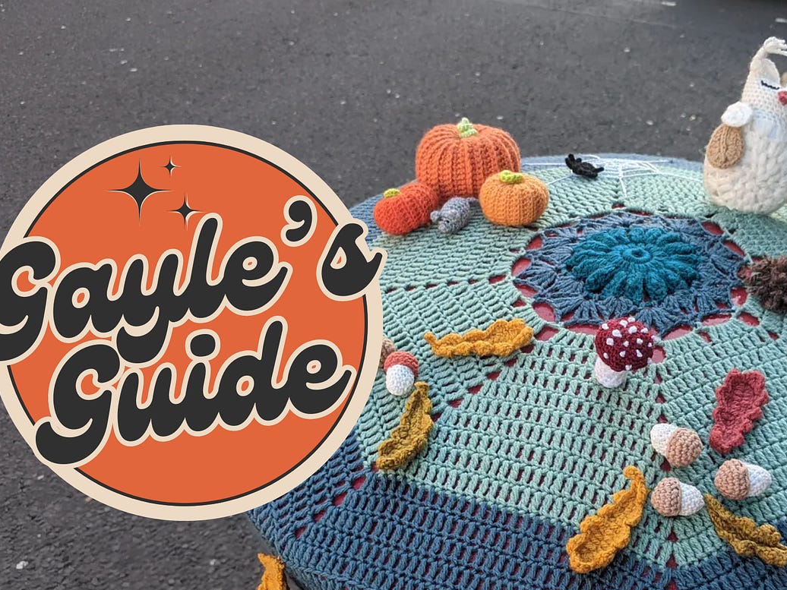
- Wider than 7.8 inches? I mean the orange crochet pumpkin at pixel x=464, y=157.
- No
- Along the viewing direction, how far away is the orange crochet pumpkin at pixel x=464, y=157?
- 38.3 inches
- What's the camera's distance to the crochet pinecone at pixel x=782, y=283?
- 33.8 inches
